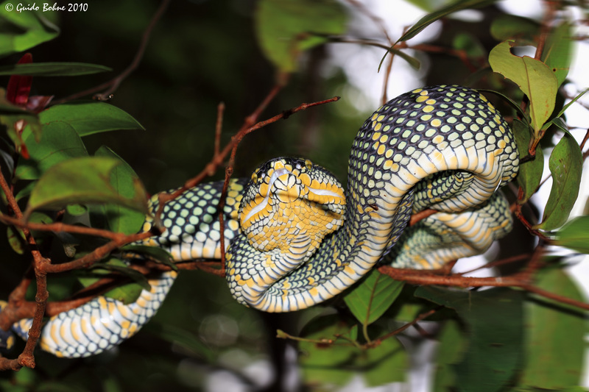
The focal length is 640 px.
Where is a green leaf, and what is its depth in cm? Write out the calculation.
Position in the image: (82, 186)
Edges: (35, 186), (141, 186)
Span in pixels = 141 - 35 = 106 px
Actual span ≈ 3.7 cm
Distance = focal length * actual span / span in pixels = 640 * 3.7 / 106 = 22.3 cm
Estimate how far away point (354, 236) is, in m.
0.302
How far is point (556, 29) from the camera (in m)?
0.305
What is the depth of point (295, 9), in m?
0.316
